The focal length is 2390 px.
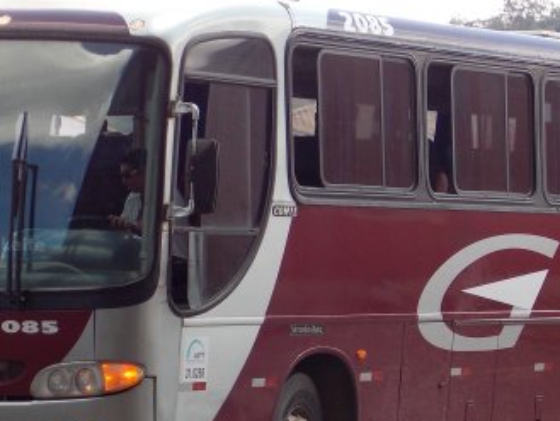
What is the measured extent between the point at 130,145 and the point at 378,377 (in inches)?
119

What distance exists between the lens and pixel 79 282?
43.0ft

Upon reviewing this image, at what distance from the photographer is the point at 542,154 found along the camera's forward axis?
57.8 ft

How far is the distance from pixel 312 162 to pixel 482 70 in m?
2.55

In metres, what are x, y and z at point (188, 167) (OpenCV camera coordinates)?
(-0.52, -0.24, 13.45)

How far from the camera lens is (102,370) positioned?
42.9 ft

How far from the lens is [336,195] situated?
15.1 metres

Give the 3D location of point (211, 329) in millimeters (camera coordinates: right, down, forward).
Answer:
(-393, 688, 13765)

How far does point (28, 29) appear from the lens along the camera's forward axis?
13.6 meters

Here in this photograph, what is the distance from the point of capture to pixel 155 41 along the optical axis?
530 inches

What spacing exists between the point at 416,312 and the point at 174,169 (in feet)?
10.2

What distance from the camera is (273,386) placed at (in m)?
14.4

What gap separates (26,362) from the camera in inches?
516

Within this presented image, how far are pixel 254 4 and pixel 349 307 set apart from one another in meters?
2.10

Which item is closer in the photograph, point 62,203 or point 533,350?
point 62,203

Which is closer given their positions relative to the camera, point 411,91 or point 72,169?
point 72,169

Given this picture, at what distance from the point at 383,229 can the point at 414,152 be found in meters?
0.70

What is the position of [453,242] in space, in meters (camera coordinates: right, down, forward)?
(1.19, 0.22, 16.39)

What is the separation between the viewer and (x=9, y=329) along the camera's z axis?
13.1 metres

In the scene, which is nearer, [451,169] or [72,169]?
[72,169]

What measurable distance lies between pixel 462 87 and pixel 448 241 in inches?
44.1
